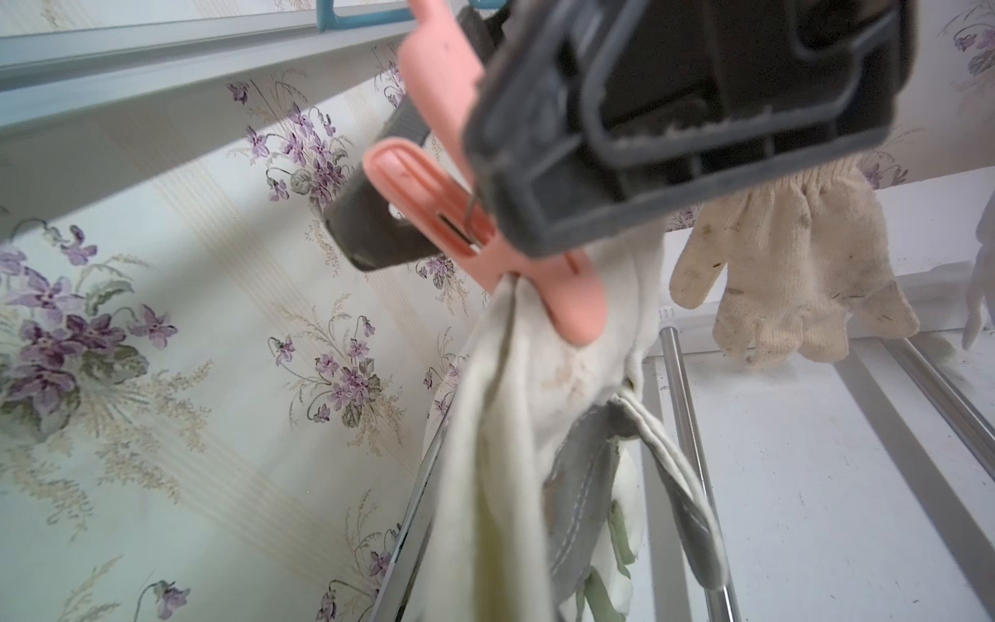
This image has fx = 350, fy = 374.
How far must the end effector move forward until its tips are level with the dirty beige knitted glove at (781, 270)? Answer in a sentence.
Projected onto the approach axis, the distance from the fingertips to the dirty beige knitted glove at (781, 270) comes to 16.8 cm.
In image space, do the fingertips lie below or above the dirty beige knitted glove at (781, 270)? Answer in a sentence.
The fingertips appear below the dirty beige knitted glove at (781, 270) in the picture.
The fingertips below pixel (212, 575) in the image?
No.
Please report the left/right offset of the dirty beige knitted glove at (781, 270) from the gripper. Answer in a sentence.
The arm's lateral step to align the jaws with the dirty beige knitted glove at (781, 270) is 20.5 cm to the right.
